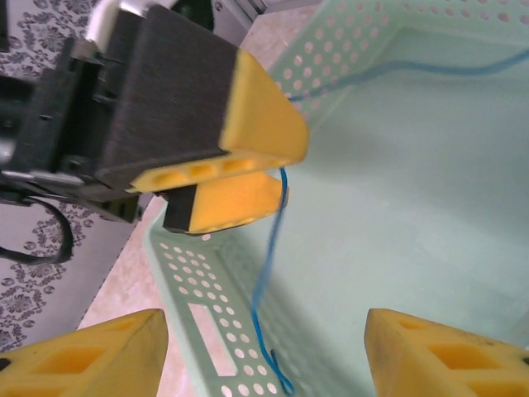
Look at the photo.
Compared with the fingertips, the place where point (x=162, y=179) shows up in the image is higher.
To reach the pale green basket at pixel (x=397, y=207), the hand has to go right.
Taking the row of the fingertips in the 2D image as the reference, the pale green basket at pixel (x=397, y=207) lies above it.
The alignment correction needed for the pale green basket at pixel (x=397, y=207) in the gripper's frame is 102 mm right and 40 mm down.
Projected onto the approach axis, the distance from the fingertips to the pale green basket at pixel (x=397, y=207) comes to 154 mm.
